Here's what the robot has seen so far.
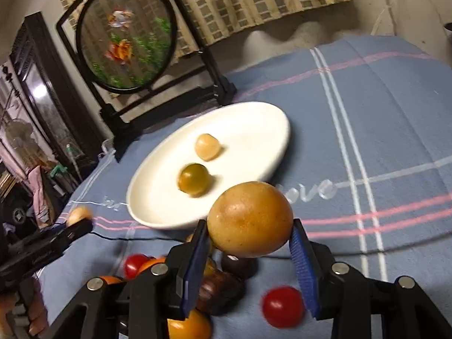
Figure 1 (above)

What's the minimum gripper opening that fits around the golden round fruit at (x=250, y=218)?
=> around 0.043m
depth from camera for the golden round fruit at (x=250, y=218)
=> around 0.102m
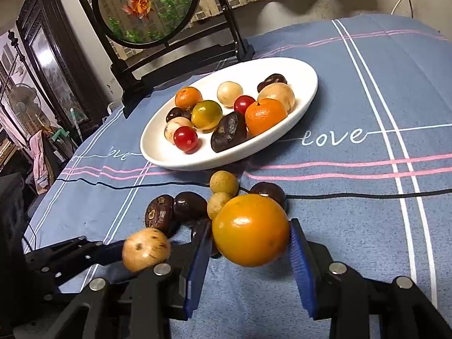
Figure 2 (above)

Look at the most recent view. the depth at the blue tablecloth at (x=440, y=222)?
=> around 0.114m
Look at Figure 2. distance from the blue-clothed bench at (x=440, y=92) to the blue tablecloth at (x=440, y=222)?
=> around 0.170m
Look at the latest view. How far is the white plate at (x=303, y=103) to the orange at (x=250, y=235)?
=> around 0.162m
